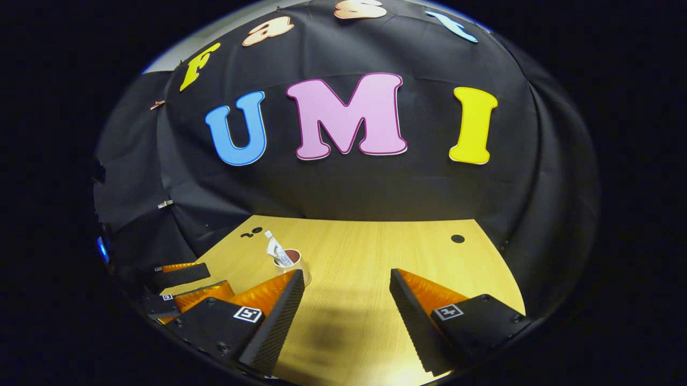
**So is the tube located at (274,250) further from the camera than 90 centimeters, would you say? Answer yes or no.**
no

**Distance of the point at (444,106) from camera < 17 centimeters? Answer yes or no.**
no

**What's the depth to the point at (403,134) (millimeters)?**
The camera is 475 millimeters from the point at (403,134).

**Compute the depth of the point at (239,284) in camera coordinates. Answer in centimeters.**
Looks like 40.6 centimeters.

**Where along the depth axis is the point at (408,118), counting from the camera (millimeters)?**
Looks like 444 millimeters.

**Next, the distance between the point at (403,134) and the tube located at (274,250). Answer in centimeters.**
Around 50.9 centimeters, point to point.

